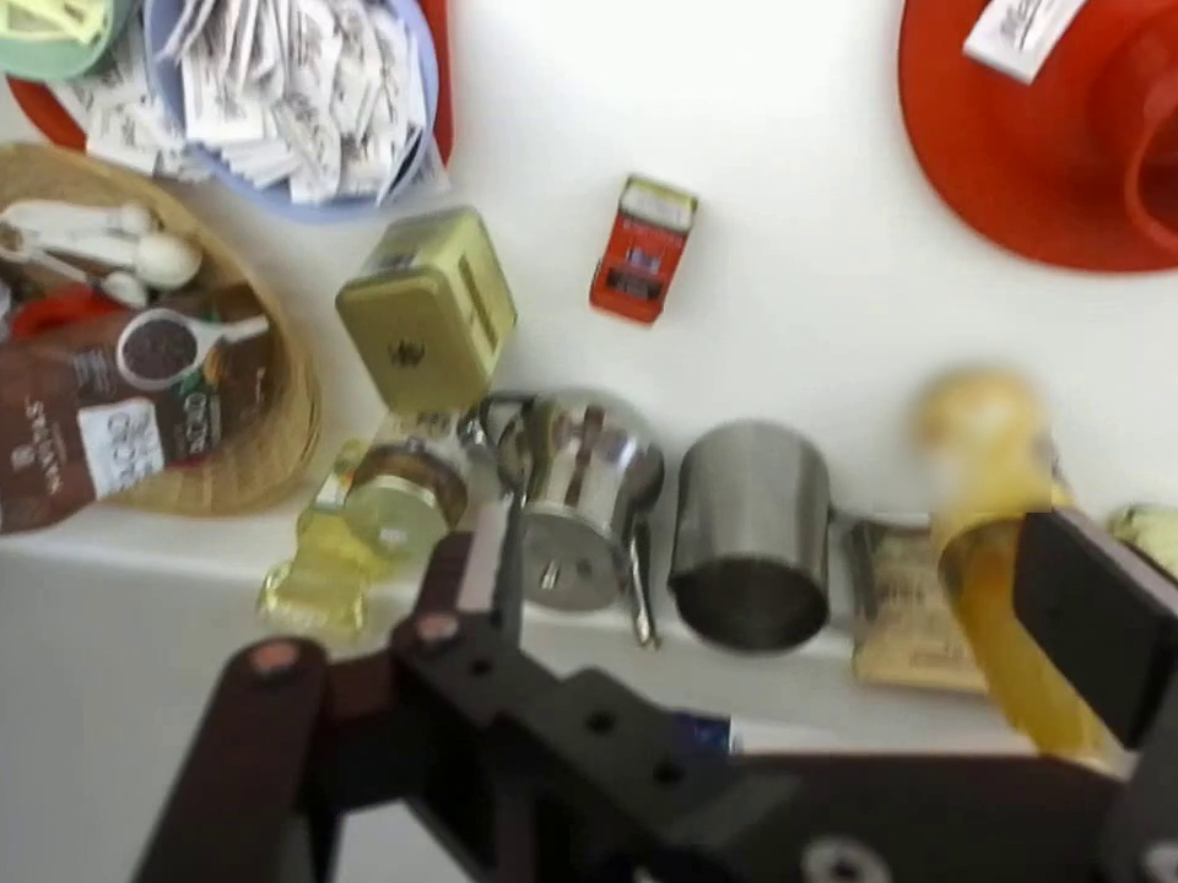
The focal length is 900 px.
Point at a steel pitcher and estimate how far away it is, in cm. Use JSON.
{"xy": [752, 527], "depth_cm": 53.9}
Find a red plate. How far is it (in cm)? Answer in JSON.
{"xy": [987, 149], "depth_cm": 46.5}
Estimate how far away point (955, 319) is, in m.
0.542
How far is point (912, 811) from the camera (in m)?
0.088
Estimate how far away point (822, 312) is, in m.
0.553
